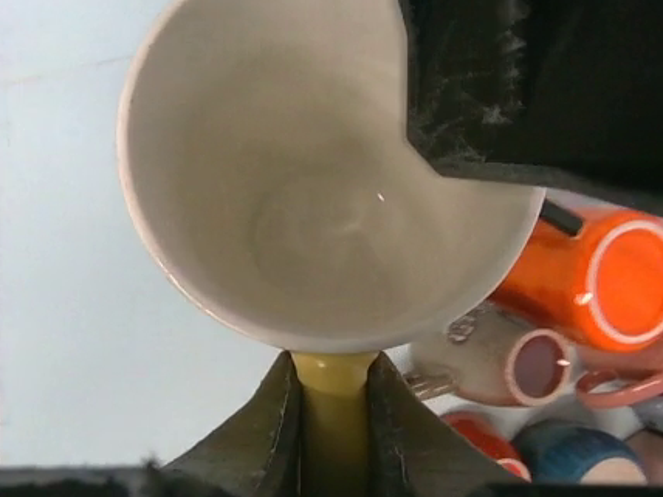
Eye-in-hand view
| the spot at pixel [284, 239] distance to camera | 0.160m. |
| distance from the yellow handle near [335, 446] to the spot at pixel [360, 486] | 0.009m. |
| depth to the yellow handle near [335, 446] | 0.116m. |
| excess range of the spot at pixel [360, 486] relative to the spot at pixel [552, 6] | 0.046m. |
